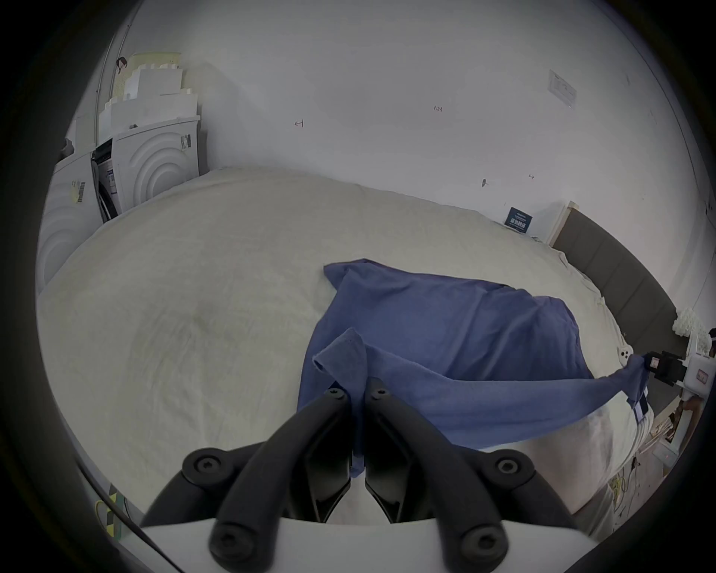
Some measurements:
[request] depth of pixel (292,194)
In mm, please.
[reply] 653
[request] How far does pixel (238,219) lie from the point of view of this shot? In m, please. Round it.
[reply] 0.47
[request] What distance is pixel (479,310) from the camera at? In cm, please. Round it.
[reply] 36
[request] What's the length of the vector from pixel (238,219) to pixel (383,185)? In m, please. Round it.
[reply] 0.77
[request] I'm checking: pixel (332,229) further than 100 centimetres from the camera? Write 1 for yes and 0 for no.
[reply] 0
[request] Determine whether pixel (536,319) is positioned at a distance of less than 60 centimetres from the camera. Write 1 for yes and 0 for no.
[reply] 1
